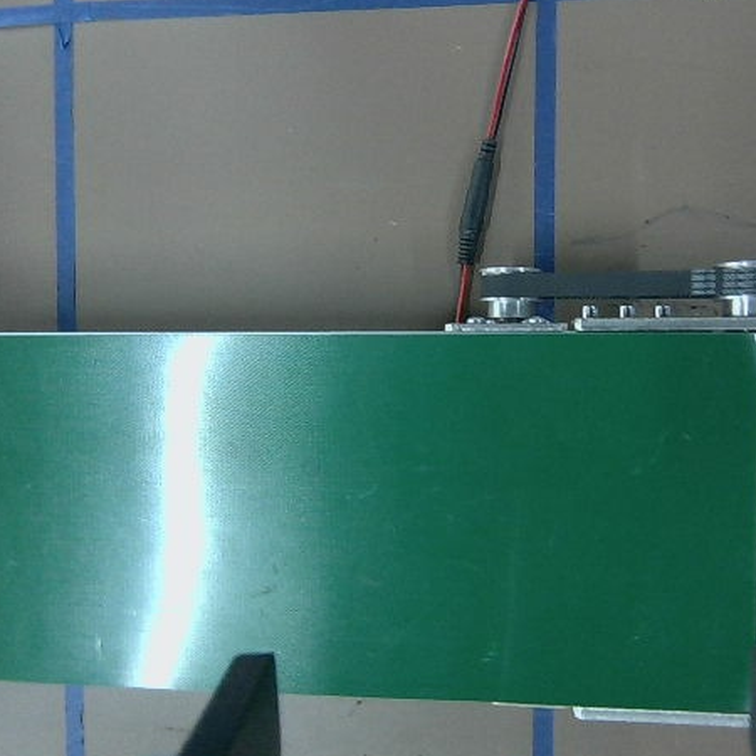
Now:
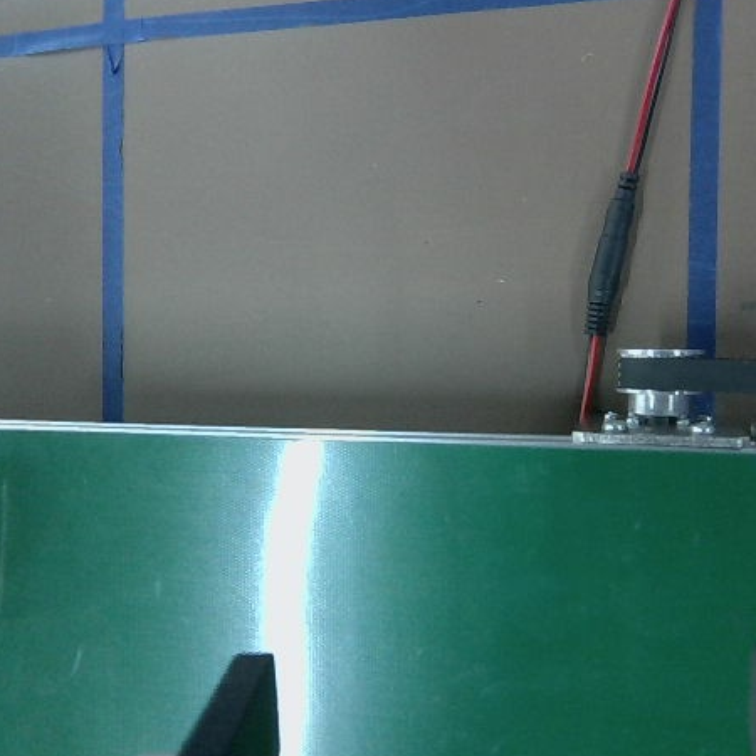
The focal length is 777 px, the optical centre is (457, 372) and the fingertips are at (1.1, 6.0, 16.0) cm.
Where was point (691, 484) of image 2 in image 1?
[527, 357]
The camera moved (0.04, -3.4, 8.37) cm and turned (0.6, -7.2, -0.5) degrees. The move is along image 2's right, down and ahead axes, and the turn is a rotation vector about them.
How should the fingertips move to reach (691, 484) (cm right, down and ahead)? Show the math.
Same point in image 1: (527, 357)
Lens distortion: small
With the camera's turn undone = (527, 357) rotated by (-0.6, 7.2, 0.5) degrees = (627, 366)
Parallax in y = 366 − 484 = -118 px
Pixels from centre = 366 − 372 = -6 px
Depth = (focal length × move down − pixels from centre × move ahead) / parallax = (777 × (-3.4) − (-6) × 8.37) / (-118) = (-2641.8 − (-50.22)) / (-118) = -2591.58 / (-118) = 22.0 cm
Right of the camera = (x − centre x) × depth / focal length = (691 − 457) × 22.0 / 777 = 6.6 cm
Down from the camera = (y − centre y) × depth / focal length = (484 − 372) × 22.0 / 777 = 3.2 cm
Offset = (right, down, depth) − fingertips = (6.6, 3.2, 22.0) − (1.1, 6.0, 16.0) = (5.5, -2.8, 6.0) cm
If I closed now, would that point be between the fingertips? no
